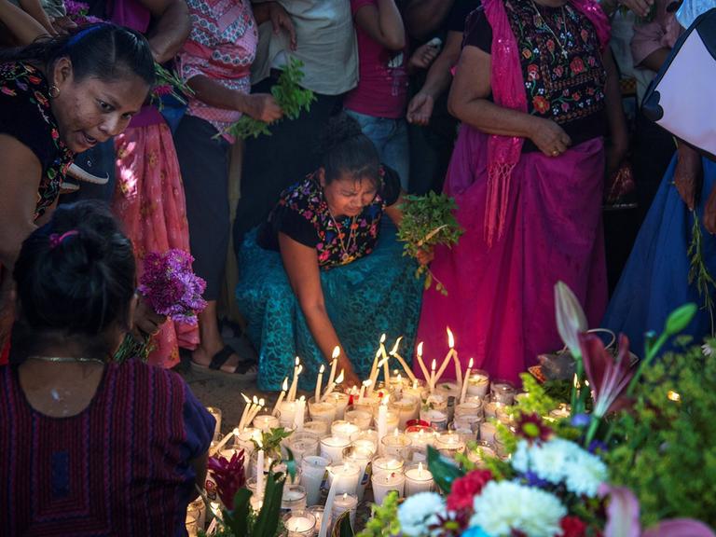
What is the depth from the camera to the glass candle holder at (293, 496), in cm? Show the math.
Edge pixels: (292, 485), (292, 511)
Physical span parallel to the image plane ≈ 7.6 cm
Apparent span = 511 − 485 = 26 px
Focal length ≈ 800 px
Distance from the camera = focal length × physical span / apparent span = 800 × 7.6 / 26 = 233.8 cm
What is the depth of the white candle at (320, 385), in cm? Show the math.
Edge pixels: (322, 364), (316, 402)
Physical span parallel to the image plane ≈ 14.9 cm
Apparent span = √((322 − 316)² + (402 − 364)²) = 38 px
Distance from the camera = focal length × physical span / apparent span = 800 × 14.9 / 38 = 313.7 cm
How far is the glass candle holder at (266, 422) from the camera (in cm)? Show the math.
Edge pixels: (252, 422), (279, 424)
Physical span parallel to the image plane ≈ 10.0 cm
Apparent span = √((279 − 252)² + (424 − 422)²) = 27 px
Distance from the camera = focal length × physical span / apparent span = 800 × 10.0 / 27 = 296.3 cm
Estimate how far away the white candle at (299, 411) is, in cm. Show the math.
Edge pixels: (301, 395), (298, 430)
Physical span parallel to the image plane ≈ 12.4 cm
Apparent span = √((301 − 298)² + (430 − 395)²) = 35 px
Distance from the camera = focal length × physical span / apparent span = 800 × 12.4 / 35 = 283.4 cm
